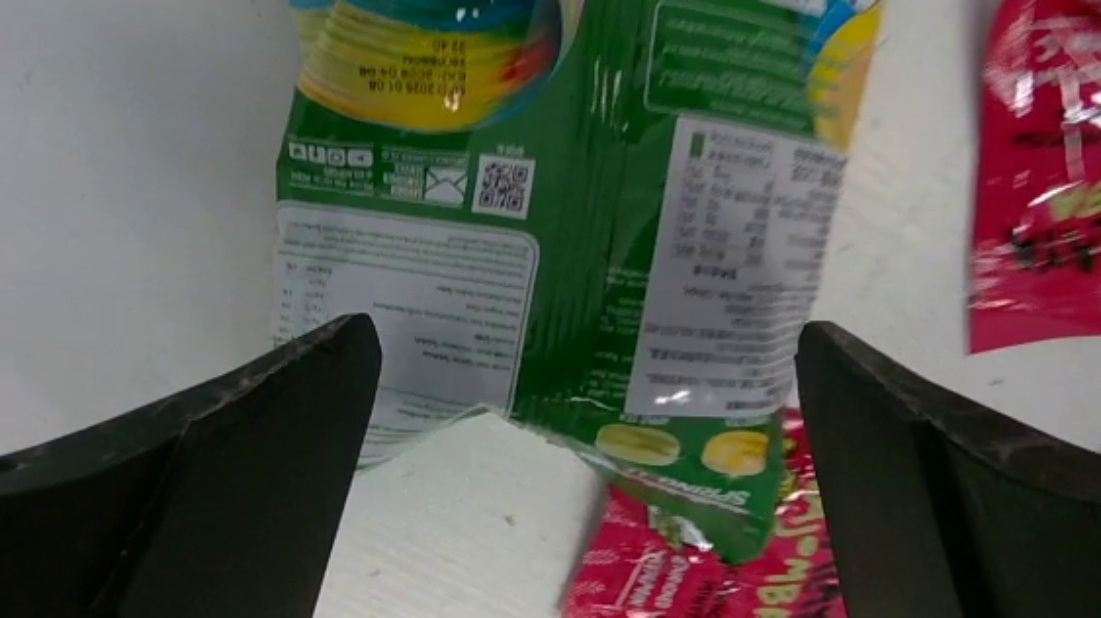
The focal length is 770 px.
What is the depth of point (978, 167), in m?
0.197
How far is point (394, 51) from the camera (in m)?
0.148
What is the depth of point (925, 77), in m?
0.188
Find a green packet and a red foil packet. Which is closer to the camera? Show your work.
Green packet: at (583, 61), depth: about 14.8 cm
Red foil packet: at (640, 585), depth: about 22.7 cm
Compare the depths: 14.8 < 22.7
Closer to the camera: green packet
